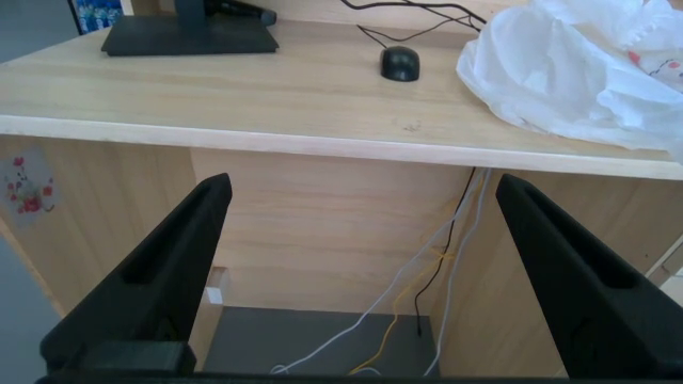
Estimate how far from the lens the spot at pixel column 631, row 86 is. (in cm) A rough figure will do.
~26 centimetres

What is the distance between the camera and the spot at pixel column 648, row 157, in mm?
~304 millimetres

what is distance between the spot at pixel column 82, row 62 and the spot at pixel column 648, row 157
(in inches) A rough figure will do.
~24 inches

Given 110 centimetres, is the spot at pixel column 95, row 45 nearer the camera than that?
yes

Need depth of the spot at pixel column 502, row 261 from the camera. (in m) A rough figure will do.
~0.77 metres

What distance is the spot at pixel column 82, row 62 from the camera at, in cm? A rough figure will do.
~41 centimetres

